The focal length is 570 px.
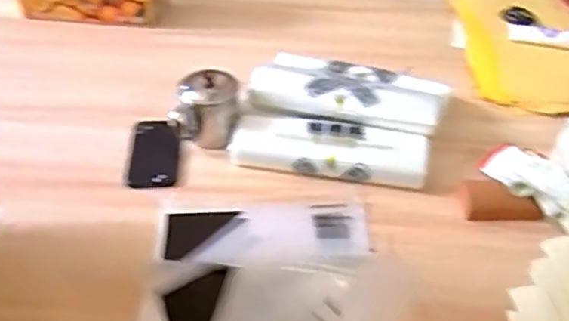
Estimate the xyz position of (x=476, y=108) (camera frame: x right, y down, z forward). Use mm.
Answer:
(324, -87, 955)

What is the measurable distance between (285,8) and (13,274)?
72.6 centimetres

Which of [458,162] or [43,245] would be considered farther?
[458,162]

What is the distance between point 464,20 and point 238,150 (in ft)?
1.927

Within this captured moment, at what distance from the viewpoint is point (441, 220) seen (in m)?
0.787

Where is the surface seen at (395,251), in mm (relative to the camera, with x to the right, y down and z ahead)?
(149, 123, 756)

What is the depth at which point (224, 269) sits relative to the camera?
582 millimetres

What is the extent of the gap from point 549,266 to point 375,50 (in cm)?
62.4

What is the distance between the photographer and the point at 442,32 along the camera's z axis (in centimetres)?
113.5

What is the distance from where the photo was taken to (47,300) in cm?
69.1

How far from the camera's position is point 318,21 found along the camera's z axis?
116.5 centimetres

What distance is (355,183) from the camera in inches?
32.65

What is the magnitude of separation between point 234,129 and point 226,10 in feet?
1.230

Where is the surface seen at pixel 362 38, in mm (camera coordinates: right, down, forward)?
(153, -233, 1127)

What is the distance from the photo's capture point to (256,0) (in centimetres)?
118.2

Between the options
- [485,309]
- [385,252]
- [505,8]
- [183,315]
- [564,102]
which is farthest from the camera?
[505,8]

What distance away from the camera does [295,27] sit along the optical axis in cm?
117.1

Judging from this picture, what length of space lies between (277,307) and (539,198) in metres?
0.414

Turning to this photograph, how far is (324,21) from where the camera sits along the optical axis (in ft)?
3.821

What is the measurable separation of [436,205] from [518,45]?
463mm

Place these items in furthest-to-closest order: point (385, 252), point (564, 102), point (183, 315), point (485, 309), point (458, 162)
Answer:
point (564, 102) → point (458, 162) → point (385, 252) → point (485, 309) → point (183, 315)

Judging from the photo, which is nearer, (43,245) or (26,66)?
(43,245)
